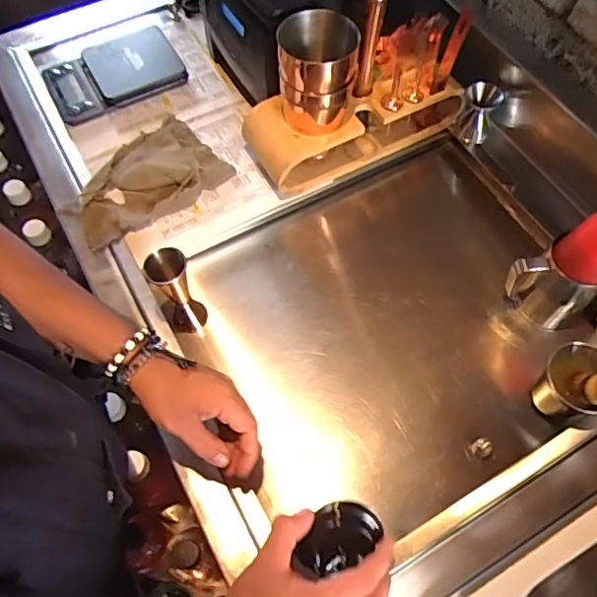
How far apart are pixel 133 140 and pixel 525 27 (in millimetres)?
544

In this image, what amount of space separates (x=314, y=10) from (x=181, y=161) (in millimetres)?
259

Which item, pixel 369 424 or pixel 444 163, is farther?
pixel 444 163

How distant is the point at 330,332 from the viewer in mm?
671

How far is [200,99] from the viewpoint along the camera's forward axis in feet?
2.689

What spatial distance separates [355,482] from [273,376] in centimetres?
14.8

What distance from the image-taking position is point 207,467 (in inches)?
22.86

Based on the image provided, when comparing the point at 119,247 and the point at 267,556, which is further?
the point at 119,247

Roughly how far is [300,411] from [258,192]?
0.294 m

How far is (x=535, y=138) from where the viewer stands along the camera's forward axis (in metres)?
0.778

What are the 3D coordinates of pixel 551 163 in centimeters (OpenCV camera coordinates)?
(35.0, -18.8, 77.1)

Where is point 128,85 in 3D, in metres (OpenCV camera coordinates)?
(-0.249, -0.313, 0.816)

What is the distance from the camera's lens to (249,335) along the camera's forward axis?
670 mm

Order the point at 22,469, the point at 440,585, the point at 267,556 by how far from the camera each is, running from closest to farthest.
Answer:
1. the point at 22,469
2. the point at 267,556
3. the point at 440,585

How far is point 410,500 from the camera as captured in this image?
1.920 ft

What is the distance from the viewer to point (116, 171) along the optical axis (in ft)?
2.460

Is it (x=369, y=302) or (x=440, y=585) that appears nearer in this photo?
(x=440, y=585)

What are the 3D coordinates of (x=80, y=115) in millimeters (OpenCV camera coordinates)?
(-314, -263, 801)

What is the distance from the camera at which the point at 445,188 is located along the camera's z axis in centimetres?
83.5

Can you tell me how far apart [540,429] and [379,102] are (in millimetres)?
446

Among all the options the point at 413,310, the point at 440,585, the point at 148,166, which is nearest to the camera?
the point at 440,585

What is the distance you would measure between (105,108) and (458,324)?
0.575 meters

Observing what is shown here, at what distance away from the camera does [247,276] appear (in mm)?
715
